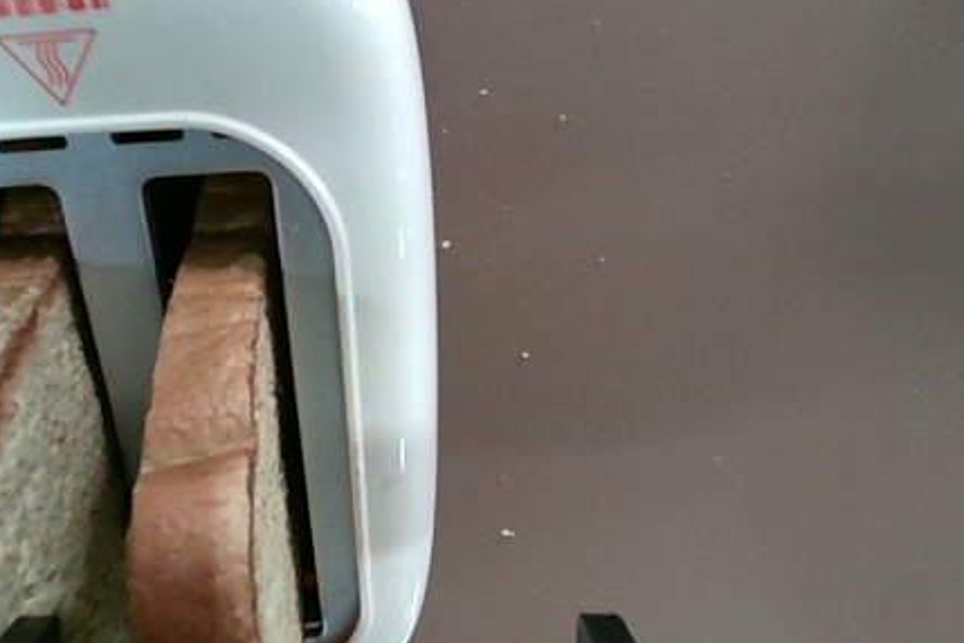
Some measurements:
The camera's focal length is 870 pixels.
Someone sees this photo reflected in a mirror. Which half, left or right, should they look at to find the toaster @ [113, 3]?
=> Right
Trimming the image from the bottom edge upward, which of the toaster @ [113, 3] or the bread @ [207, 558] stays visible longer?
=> The toaster
